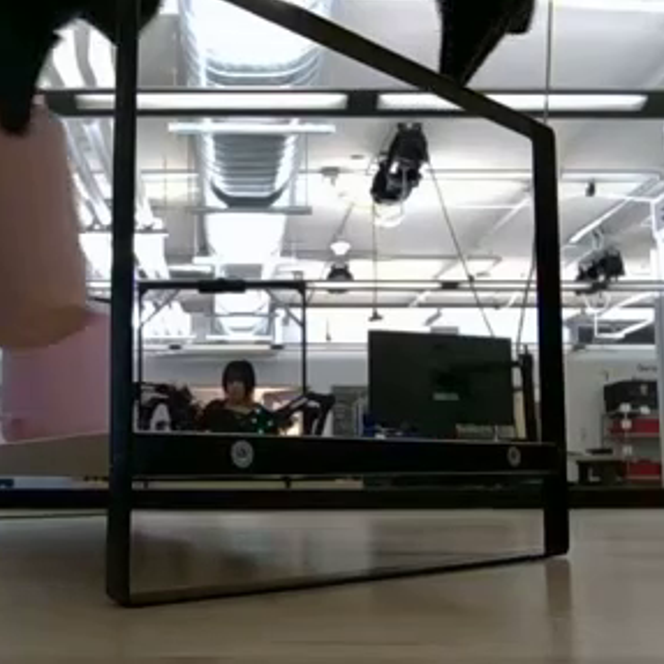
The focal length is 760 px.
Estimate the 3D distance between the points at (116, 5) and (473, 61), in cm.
20.7
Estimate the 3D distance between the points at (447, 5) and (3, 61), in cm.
24.9
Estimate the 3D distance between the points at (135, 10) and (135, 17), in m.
0.005
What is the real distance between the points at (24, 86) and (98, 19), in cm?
9.6
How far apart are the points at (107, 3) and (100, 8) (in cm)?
0.6
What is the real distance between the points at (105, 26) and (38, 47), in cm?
8.3
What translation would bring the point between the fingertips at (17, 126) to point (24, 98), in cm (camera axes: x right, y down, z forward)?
0.4, -1.2, -0.4
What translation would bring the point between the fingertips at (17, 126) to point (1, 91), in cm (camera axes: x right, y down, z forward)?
-0.5, -1.3, -1.0
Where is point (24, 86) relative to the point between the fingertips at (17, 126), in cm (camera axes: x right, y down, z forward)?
0.5, -1.8, -0.4
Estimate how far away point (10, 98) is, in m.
0.368
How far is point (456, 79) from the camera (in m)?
0.439
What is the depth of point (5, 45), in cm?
36.4
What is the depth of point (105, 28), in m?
0.442
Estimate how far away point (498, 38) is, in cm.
45.3
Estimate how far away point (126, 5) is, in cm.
42.4
